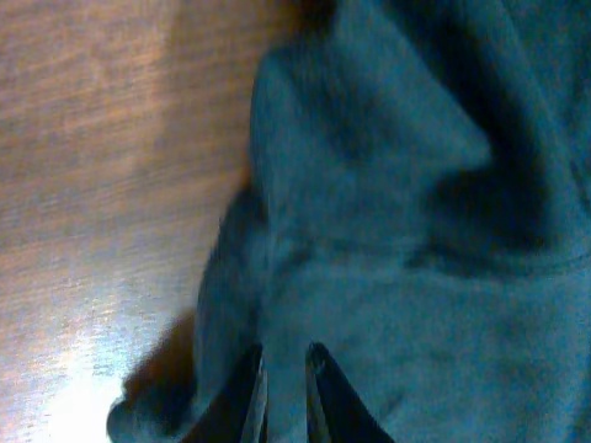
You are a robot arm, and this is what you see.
Please report the distance between the lens and the surface at (344,202). Answer in centimeters.
=> 11.1 centimeters
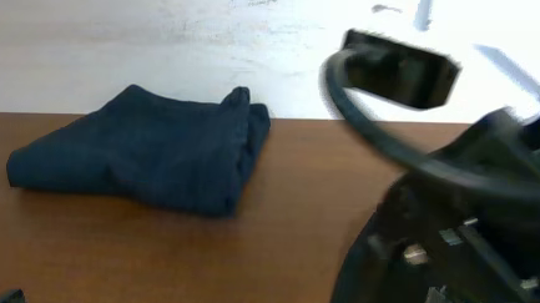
Please report the distance between the lens and the surface at (534,20). Answer in centimeters.
=> 56.3 centimeters
